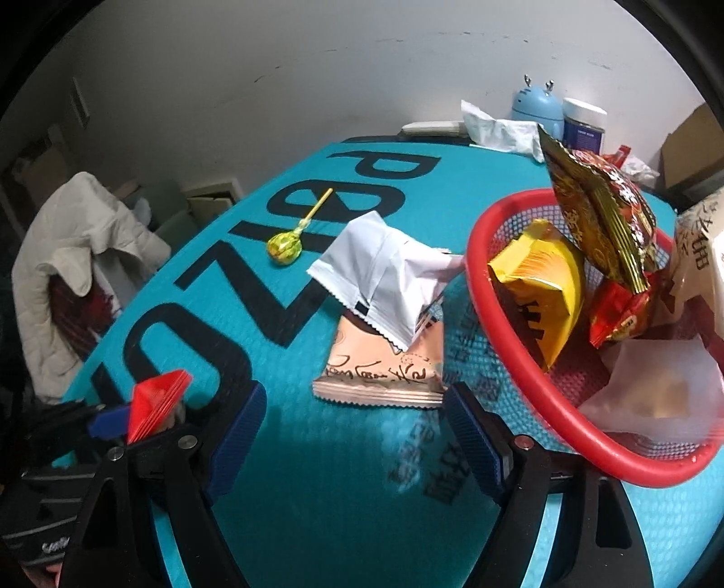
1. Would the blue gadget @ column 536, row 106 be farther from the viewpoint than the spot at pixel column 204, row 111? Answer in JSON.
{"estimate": false}
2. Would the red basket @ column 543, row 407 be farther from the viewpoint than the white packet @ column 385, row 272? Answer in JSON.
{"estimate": false}
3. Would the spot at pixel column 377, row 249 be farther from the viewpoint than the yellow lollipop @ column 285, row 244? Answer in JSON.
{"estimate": false}
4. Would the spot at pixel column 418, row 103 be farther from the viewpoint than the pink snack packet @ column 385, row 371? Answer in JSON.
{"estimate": true}
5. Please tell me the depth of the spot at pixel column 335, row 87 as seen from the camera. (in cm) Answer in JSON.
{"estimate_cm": 41.5}
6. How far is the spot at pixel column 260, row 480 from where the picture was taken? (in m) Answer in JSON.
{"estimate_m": 0.117}
